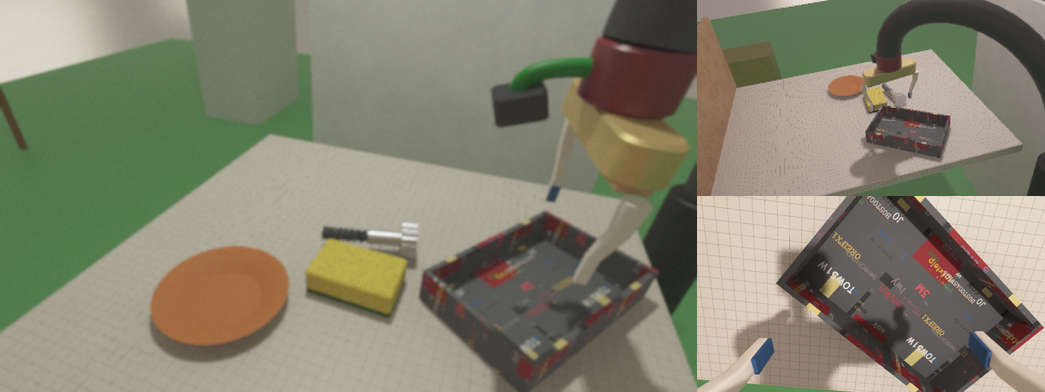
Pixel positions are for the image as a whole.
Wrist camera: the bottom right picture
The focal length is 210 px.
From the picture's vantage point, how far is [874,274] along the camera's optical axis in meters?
0.229

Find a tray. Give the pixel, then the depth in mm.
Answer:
[907,291], 236 mm

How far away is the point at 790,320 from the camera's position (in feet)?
0.811

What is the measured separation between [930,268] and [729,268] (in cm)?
21.9

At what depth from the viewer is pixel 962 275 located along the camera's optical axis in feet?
0.762

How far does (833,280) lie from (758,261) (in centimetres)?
8.3

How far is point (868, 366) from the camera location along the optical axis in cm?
26.9

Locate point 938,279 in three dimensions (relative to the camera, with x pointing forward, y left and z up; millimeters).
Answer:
(233, -75, 16)

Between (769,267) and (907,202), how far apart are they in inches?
6.28

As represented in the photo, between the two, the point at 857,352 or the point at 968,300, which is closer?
the point at 968,300

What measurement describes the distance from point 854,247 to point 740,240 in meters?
0.119

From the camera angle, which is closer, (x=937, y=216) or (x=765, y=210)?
(x=937, y=216)

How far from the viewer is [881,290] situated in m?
0.235

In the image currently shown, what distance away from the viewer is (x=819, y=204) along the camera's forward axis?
0.210 metres

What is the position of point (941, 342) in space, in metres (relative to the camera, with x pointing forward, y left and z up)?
(0.257, -0.086, -0.060)

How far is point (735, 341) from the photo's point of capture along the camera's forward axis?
0.254m

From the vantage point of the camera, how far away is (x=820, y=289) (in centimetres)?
23.3
